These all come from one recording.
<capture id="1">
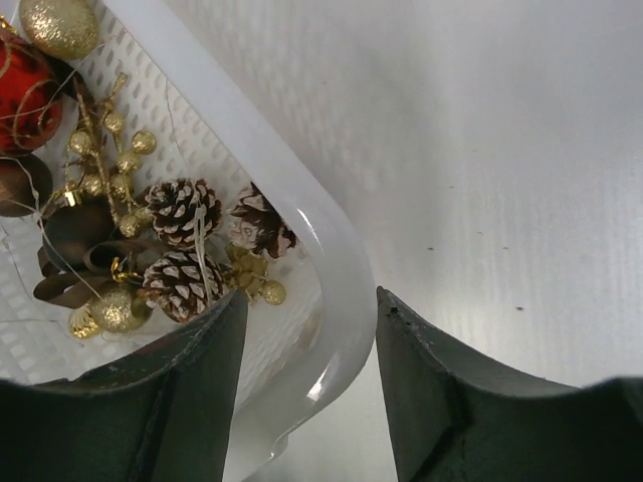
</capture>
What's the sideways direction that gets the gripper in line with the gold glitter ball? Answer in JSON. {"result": "left"}
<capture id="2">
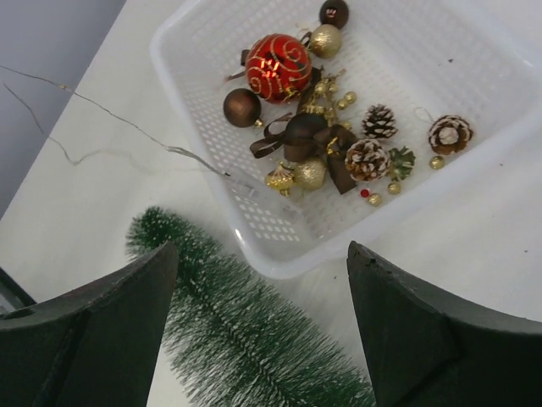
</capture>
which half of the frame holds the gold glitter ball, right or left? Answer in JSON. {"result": "right"}
